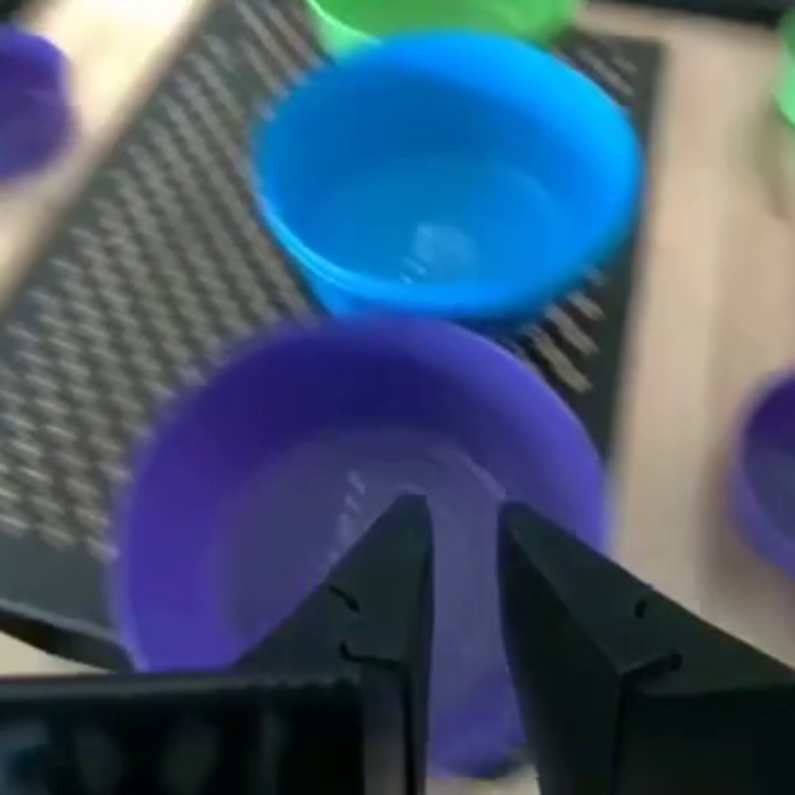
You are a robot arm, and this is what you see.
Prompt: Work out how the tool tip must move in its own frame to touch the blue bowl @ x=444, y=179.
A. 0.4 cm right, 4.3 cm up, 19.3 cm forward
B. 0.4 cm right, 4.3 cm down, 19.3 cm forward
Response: A. 0.4 cm right, 4.3 cm up, 19.3 cm forward

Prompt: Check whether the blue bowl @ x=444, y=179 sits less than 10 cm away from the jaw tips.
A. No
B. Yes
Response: A. No

